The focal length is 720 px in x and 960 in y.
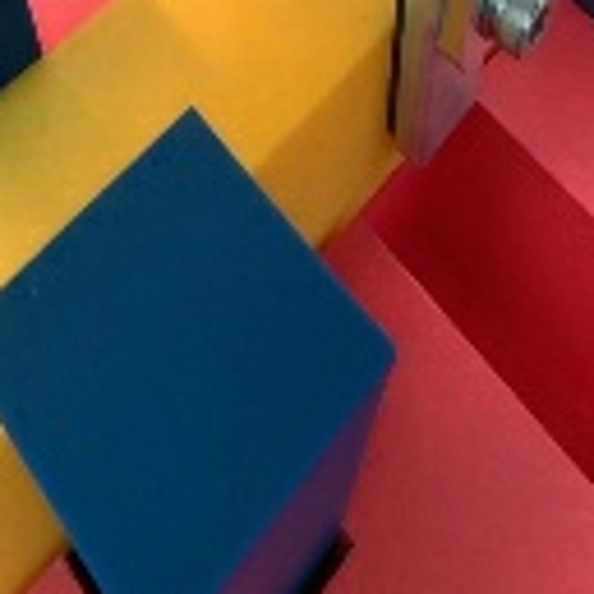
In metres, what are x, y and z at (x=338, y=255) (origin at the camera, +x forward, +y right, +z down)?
(0.135, 0.008, -0.006)

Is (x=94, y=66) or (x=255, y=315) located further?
(x=94, y=66)

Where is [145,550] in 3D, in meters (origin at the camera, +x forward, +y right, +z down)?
(0.064, -0.013, 0.016)

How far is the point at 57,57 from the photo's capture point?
0.113 metres

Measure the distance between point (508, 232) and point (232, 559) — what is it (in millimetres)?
116

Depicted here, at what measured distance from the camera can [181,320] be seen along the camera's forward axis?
7.1 cm

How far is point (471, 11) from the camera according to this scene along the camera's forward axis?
0.349 feet

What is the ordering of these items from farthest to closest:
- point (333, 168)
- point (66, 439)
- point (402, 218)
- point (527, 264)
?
1. point (402, 218)
2. point (527, 264)
3. point (333, 168)
4. point (66, 439)

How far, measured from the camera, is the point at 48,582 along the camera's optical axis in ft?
0.374

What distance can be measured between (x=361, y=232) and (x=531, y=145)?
40 millimetres

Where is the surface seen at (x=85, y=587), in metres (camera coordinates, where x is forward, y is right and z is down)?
(0.117, -0.033, 0.034)

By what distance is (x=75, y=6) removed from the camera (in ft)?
0.501

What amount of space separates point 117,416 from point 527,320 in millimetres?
128

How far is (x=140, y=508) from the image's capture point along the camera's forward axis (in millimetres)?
65

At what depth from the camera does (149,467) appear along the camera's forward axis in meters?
0.066

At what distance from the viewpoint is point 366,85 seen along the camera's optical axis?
0.119 metres

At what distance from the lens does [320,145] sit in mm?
117

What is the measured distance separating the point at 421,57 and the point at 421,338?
0.038m

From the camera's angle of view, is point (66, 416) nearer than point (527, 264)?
Yes

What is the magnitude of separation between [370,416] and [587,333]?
0.100 metres

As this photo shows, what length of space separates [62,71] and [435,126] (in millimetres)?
63

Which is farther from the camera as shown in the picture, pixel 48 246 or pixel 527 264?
pixel 527 264

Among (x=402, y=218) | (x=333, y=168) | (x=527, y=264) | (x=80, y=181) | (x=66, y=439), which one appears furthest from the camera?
(x=402, y=218)
